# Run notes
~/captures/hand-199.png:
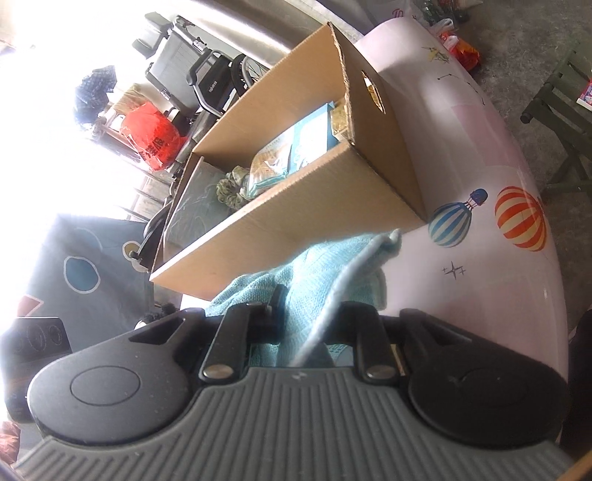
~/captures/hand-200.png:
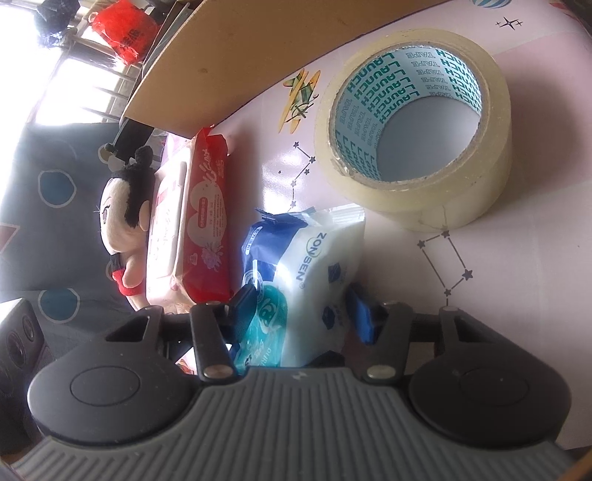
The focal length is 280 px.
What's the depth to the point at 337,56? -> I'd estimate 21.4 centimetres.
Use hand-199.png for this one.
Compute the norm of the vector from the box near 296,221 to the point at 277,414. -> Looks like 18.8 centimetres.
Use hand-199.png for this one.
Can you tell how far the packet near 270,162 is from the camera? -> Approximately 43.8 centimetres.
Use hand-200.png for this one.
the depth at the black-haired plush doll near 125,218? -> The camera is 29.5 centimetres from the black-haired plush doll near 125,218.
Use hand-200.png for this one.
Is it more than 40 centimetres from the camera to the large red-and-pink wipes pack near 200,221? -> No
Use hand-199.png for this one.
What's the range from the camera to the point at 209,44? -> Around 114.8 centimetres.
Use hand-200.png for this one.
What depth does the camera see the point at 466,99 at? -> Roughly 12.8 centimetres from the viewpoint.
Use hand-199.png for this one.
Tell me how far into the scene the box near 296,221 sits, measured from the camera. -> Approximately 22.8 centimetres.
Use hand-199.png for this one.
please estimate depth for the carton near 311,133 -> 38.9 centimetres or so.
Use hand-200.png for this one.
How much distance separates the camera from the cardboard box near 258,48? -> The camera is 21.5 centimetres from the cardboard box near 258,48.
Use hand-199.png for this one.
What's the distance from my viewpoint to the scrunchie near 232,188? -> About 49.2 centimetres from the camera.
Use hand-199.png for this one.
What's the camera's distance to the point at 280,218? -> That's 22.4 centimetres.
